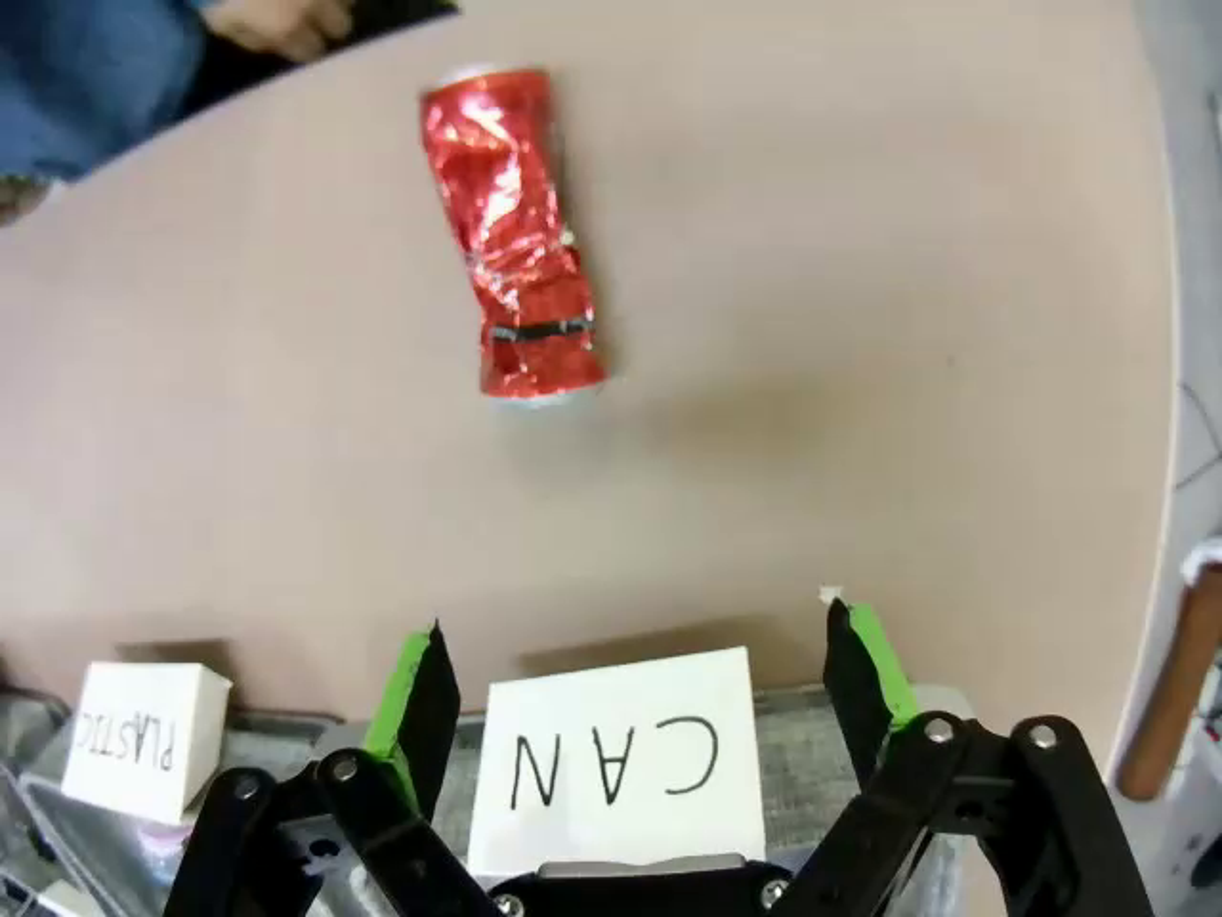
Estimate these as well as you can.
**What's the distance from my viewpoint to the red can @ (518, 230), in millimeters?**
The red can @ (518, 230) lies at roughly 235 mm from the camera.

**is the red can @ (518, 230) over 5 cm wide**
Nope.

